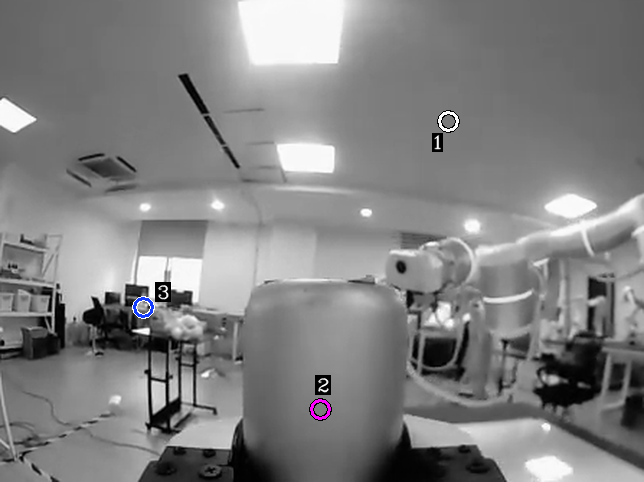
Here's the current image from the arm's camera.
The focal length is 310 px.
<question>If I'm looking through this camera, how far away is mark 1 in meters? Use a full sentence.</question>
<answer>The distance from the camera to mark 1 is 2.42 metres.</answer>
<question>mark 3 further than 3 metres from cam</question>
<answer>Yes</answer>
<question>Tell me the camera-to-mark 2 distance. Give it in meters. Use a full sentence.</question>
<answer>The distance from the camera to mark 2 is 0.07 metres.</answer>
